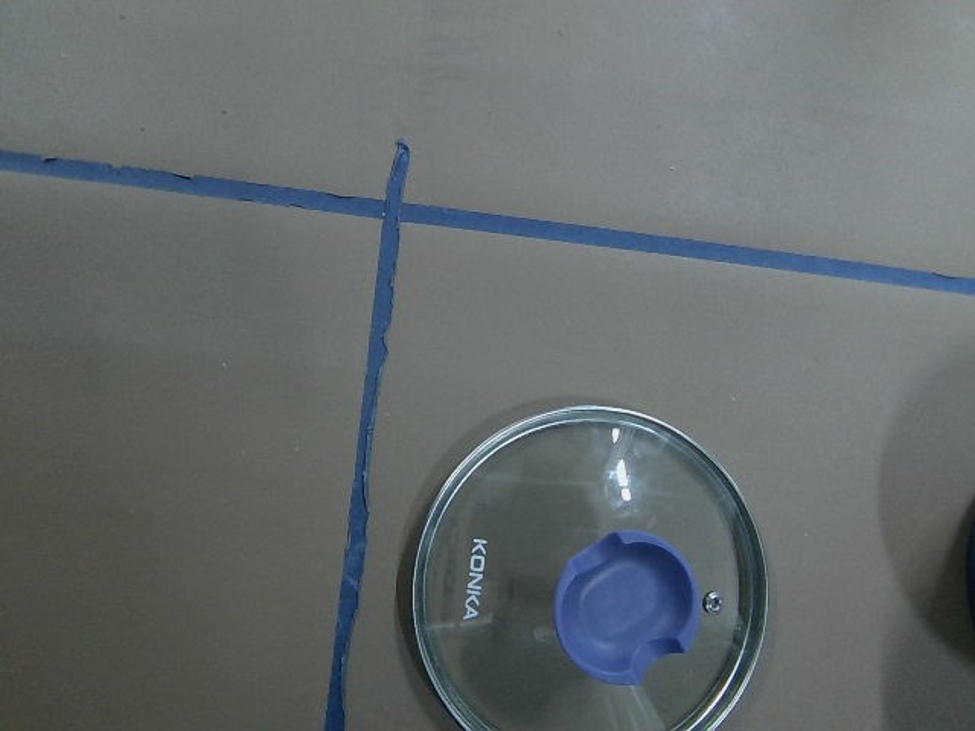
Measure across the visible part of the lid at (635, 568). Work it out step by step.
True span: about 17.2 cm
Edge pixels: (415, 568), (764, 568)
Span in the image = 764 - 415 = 349 px
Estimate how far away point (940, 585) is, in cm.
36.9
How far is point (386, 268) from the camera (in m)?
0.35
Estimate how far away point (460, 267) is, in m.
0.36
